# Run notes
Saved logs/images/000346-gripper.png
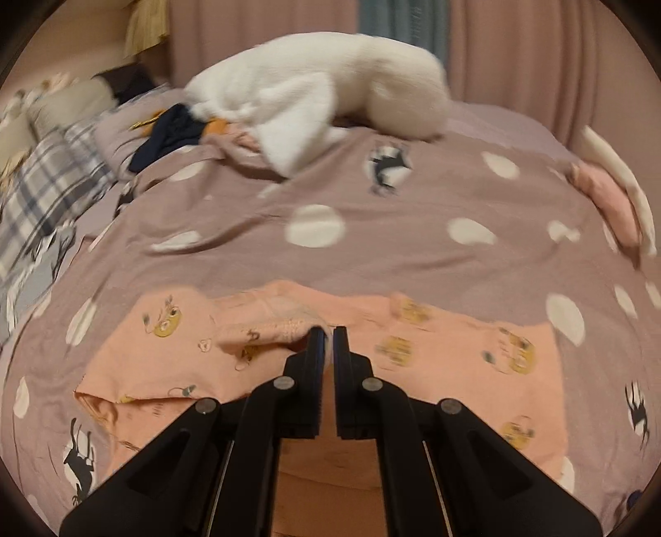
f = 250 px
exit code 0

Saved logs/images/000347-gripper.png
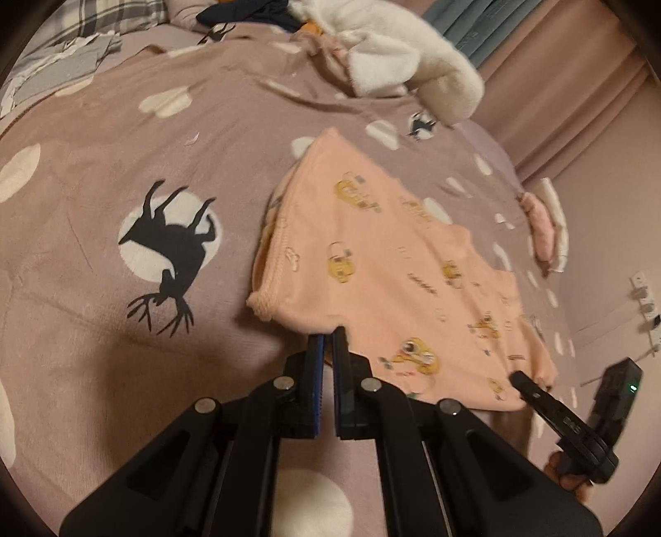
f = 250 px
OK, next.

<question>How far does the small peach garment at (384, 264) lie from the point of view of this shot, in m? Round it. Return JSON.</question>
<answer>{"result_m": 0.19}</answer>
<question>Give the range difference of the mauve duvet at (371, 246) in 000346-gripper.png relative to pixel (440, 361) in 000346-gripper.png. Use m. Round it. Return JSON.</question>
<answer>{"result_m": 0.10}</answer>
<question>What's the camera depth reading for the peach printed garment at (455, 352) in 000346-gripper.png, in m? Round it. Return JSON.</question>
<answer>{"result_m": 0.18}</answer>
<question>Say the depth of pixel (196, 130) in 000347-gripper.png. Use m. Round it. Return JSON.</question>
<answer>{"result_m": 0.18}</answer>
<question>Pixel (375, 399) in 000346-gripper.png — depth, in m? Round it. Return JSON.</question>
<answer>{"result_m": 0.07}</answer>
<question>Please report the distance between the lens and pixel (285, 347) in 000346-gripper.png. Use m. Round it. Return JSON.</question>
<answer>{"result_m": 0.13}</answer>
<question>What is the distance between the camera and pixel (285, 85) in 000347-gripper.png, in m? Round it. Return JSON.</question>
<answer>{"result_m": 0.32}</answer>
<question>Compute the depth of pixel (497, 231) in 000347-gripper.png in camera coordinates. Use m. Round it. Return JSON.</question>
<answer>{"result_m": 0.46}</answer>
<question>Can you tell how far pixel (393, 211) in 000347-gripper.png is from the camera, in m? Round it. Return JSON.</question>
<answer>{"result_m": 0.23}</answer>
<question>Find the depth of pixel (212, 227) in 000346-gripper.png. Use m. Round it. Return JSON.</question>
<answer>{"result_m": 0.31}</answer>
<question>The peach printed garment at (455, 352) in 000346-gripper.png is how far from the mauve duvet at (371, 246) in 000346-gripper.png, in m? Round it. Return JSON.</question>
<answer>{"result_m": 0.14}</answer>
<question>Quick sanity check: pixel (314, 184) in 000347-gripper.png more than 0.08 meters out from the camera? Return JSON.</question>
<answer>{"result": true}</answer>
